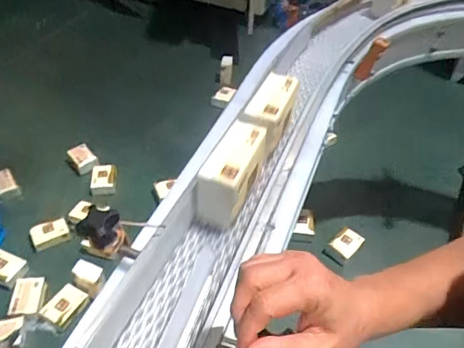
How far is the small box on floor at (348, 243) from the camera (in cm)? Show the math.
Edge pixels: (355, 232), (338, 253)
True span ≈ 10.1 cm
Span in the image = sqrt((355 - 338)^2 + (253 - 232)^2) = 27 px
Focal length ≈ 420 px
Depth = focal length * true span / span in the image = 420 * 10.1 / 27 = 157.1 cm
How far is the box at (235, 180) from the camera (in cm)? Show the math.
Edge pixels: (254, 125), (202, 223)
True span ≈ 15.0 cm
Span in the image = sqrt((254 - 202)^2 + (223 - 125)^2) = 111 px
Depth = focal length * true span / span in the image = 420 * 15.0 / 111 = 56.8 cm
